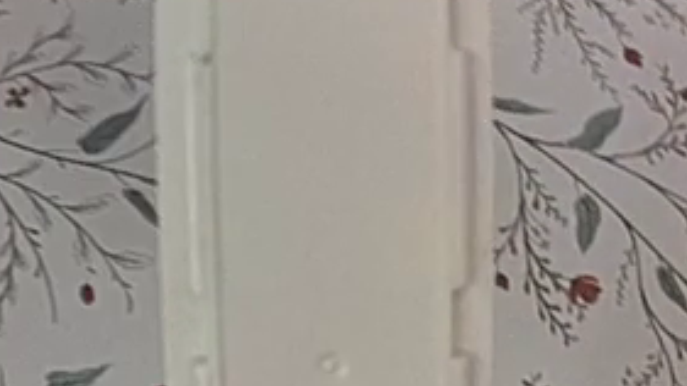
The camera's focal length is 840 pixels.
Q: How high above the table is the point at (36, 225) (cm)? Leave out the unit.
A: 0.0
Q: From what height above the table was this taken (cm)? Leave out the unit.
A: 28.3
